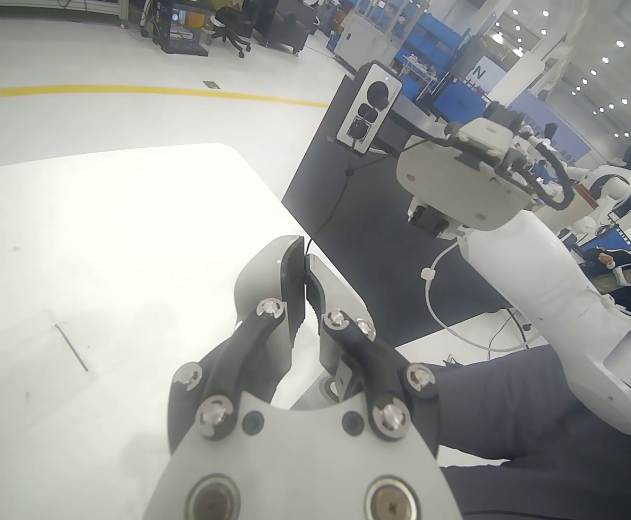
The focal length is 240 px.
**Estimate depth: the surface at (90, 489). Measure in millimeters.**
219 mm.

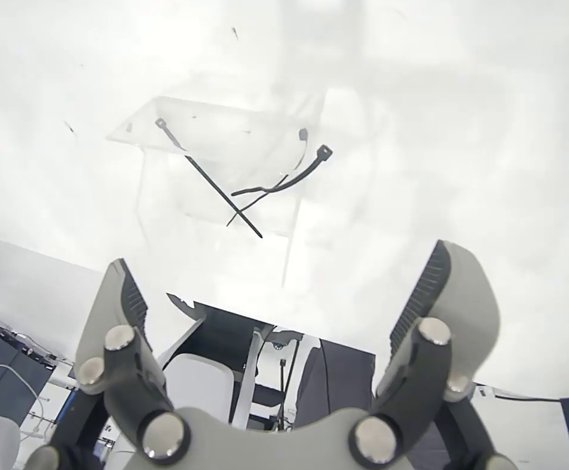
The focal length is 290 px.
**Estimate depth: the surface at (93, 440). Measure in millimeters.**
68 mm.

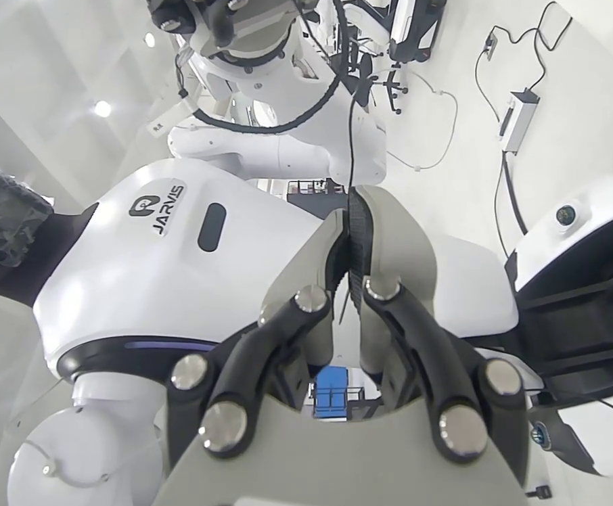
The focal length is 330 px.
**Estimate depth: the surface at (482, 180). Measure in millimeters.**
1638 mm.

